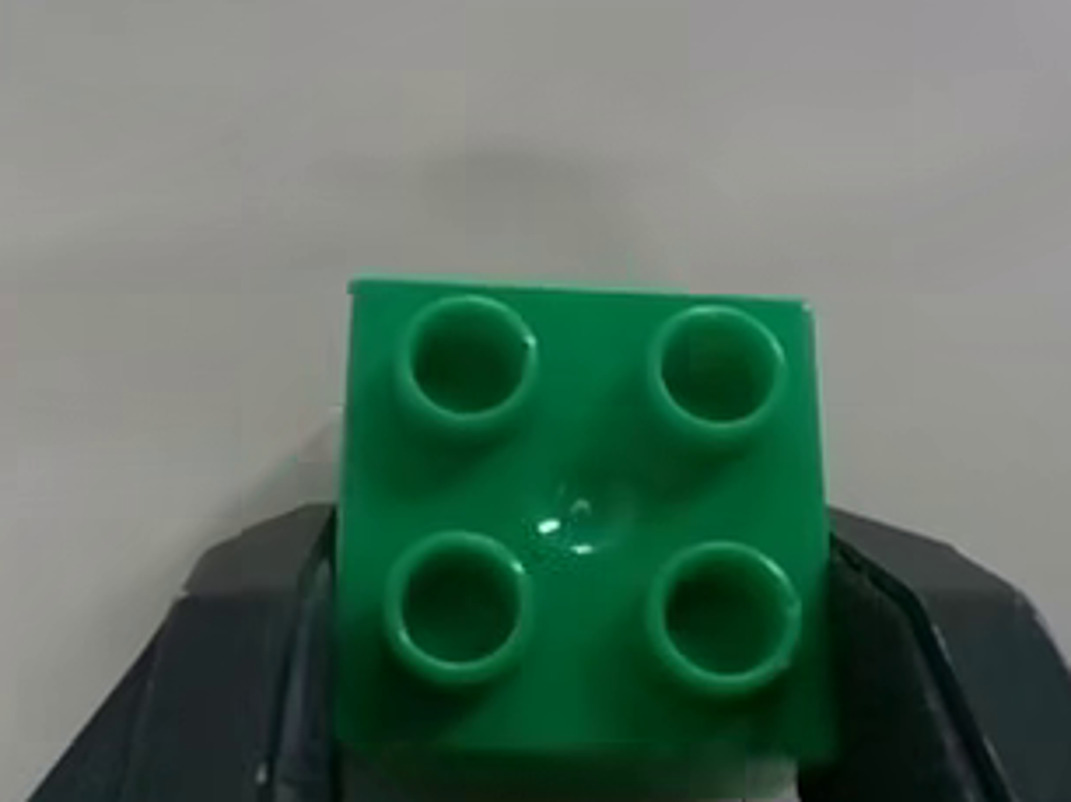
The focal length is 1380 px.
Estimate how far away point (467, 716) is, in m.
0.09
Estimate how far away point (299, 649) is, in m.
0.08
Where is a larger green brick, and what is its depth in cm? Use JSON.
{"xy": [586, 548], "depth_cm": 8.9}
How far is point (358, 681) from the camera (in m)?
0.09
